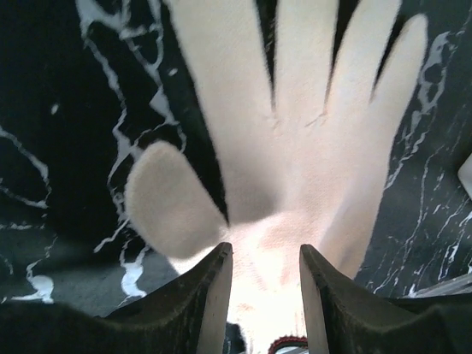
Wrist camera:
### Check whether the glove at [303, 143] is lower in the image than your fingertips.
No

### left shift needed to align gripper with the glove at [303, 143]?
No

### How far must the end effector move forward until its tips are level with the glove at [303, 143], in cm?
4.0 cm

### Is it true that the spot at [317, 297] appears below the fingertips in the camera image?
Yes

